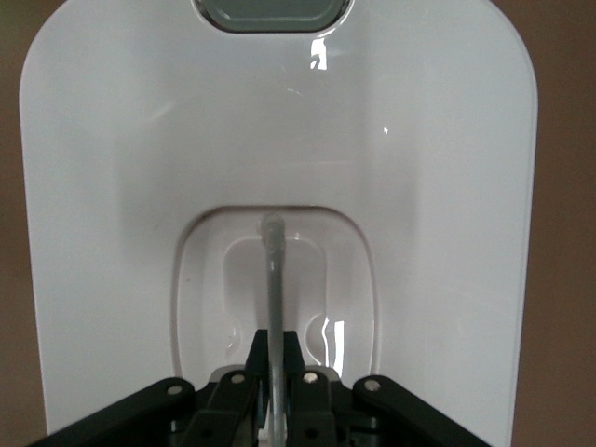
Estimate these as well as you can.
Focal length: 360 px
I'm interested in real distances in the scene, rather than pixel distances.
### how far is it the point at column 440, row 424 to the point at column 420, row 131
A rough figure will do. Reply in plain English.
The actual distance between the point at column 440, row 424 and the point at column 420, row 131 is close to 11 centimetres.

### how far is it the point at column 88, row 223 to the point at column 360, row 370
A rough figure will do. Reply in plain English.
The actual distance between the point at column 88, row 223 and the point at column 360, row 370 is close to 14 centimetres.

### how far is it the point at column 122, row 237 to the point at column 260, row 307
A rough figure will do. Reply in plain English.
The actual distance between the point at column 122, row 237 and the point at column 260, row 307 is close to 7 centimetres.

